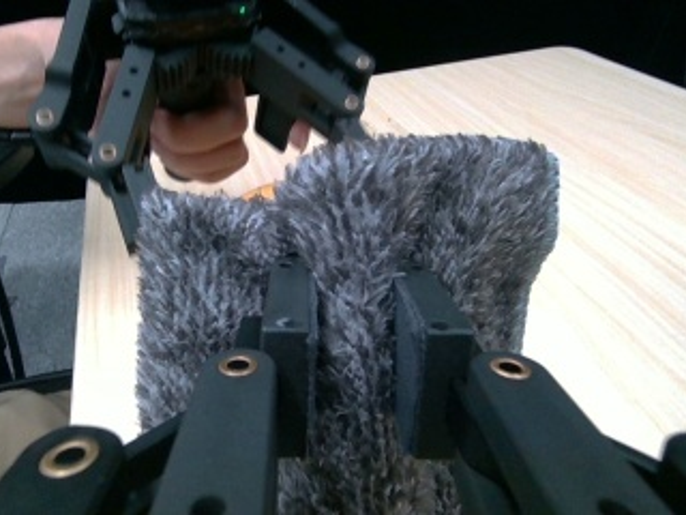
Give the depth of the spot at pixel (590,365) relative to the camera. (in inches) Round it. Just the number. 10
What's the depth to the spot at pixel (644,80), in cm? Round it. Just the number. 55
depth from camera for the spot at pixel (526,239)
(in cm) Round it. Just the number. 10
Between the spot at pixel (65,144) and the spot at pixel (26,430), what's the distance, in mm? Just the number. 243
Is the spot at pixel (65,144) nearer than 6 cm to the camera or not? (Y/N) N
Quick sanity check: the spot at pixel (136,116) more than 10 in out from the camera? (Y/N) N
